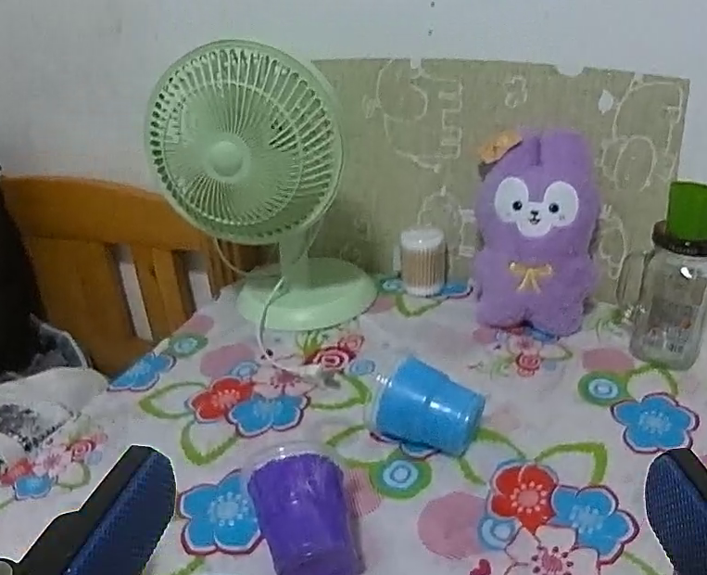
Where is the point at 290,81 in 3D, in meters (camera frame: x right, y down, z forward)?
(-0.061, -0.190, 0.505)

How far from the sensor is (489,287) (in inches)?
24.29

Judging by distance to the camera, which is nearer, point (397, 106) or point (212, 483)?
point (212, 483)

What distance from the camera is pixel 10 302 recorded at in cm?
95.3

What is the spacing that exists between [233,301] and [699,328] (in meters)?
0.55

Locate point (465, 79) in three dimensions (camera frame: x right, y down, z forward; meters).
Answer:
(0.128, -0.244, 0.629)

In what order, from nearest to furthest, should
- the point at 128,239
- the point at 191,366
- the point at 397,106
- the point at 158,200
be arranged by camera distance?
the point at 191,366 < the point at 397,106 < the point at 158,200 < the point at 128,239

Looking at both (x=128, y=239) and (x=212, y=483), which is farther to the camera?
(x=128, y=239)

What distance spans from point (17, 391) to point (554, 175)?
30.73 inches

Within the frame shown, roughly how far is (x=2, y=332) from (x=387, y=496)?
34.01 inches

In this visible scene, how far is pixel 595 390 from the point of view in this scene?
506mm

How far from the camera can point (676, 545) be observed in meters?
0.09

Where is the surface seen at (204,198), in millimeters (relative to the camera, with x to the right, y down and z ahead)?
(-154, -90, 568)

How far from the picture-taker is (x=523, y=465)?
42.7 centimetres

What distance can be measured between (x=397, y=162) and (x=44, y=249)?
71.4 centimetres

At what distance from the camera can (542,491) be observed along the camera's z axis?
0.40 metres

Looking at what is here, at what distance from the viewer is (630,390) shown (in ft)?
1.63

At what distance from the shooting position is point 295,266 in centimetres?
68.9

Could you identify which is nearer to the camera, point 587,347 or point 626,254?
point 587,347

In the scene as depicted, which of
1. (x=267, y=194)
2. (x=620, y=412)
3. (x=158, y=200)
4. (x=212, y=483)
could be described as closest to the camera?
(x=212, y=483)

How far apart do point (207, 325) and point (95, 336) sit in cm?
49.2

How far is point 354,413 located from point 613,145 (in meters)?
0.41

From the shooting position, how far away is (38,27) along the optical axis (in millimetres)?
828
